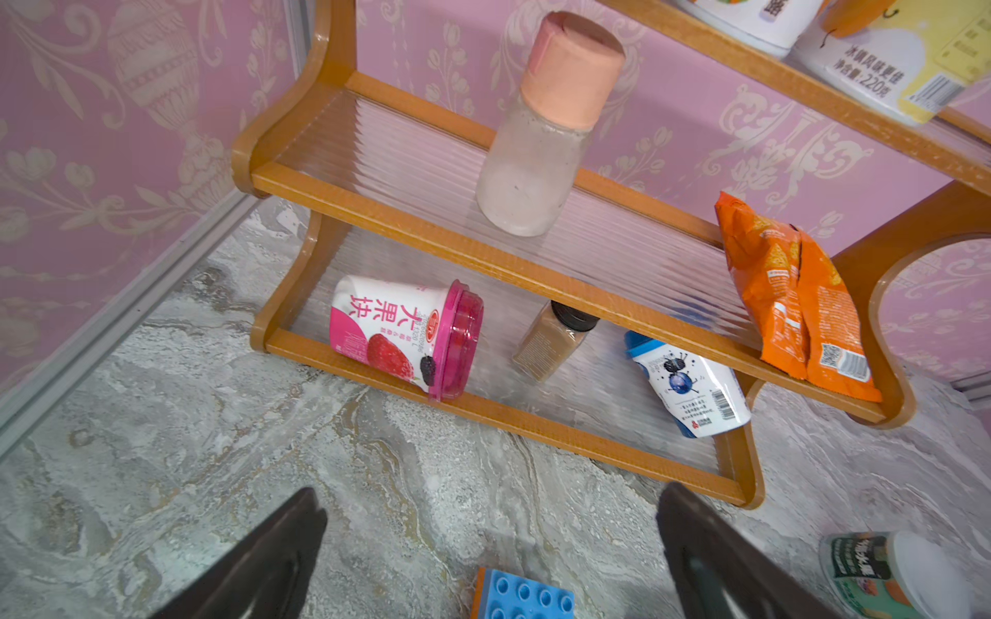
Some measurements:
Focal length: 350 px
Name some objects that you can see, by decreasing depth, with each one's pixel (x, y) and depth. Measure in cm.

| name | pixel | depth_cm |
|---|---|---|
| white blue yogurt bottle | [705, 397] | 33.3 |
| spice jar black lid | [576, 320] | 27.8 |
| orange snack packet | [762, 254] | 26.5 |
| orange snack packet | [837, 362] | 26.3 |
| white pink yogurt cup | [426, 338] | 26.2 |
| wooden shelf rack | [344, 144] | 25.1 |
| glass bottle pink cap | [574, 64] | 17.2 |

